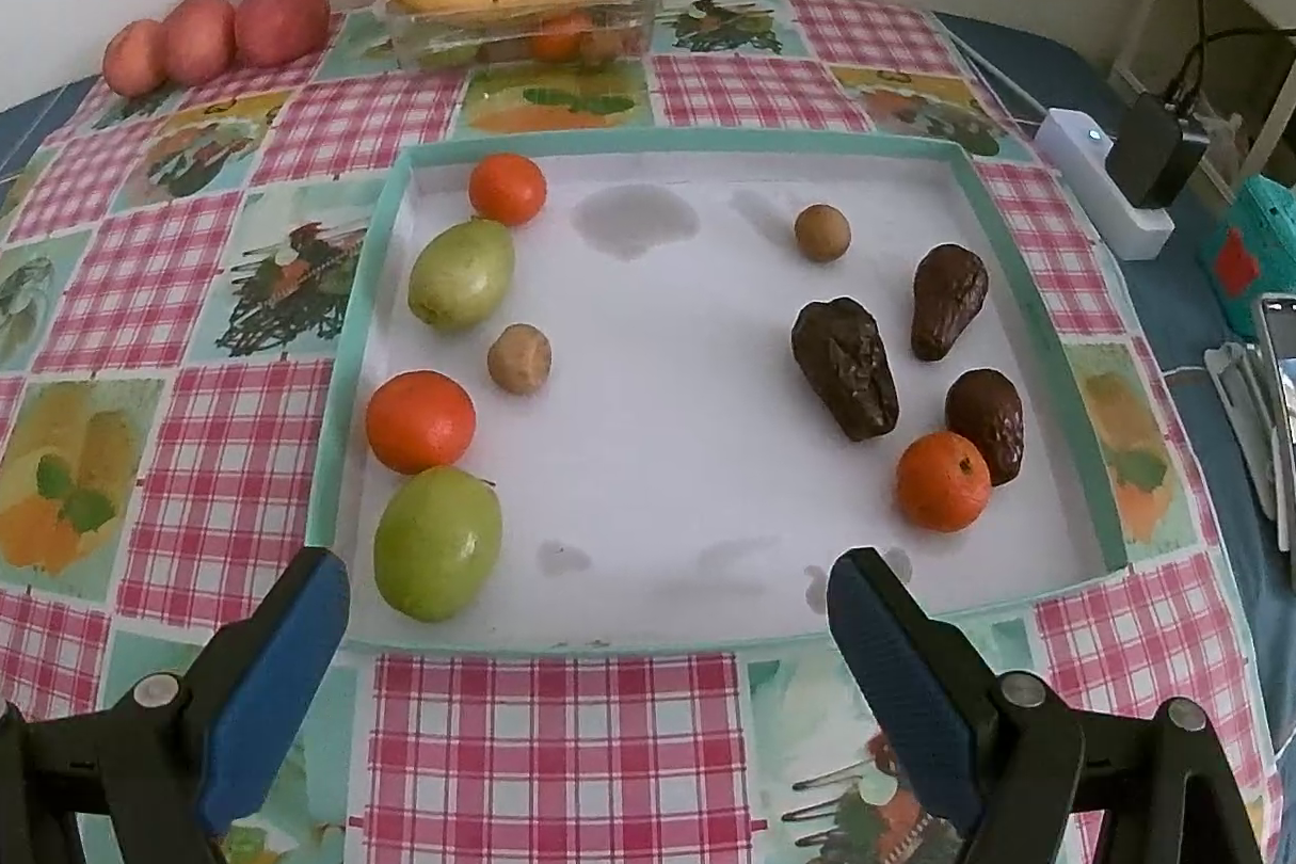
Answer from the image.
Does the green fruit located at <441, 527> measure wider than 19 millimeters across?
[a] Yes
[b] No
a
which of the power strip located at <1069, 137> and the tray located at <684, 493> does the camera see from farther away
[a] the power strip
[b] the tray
a
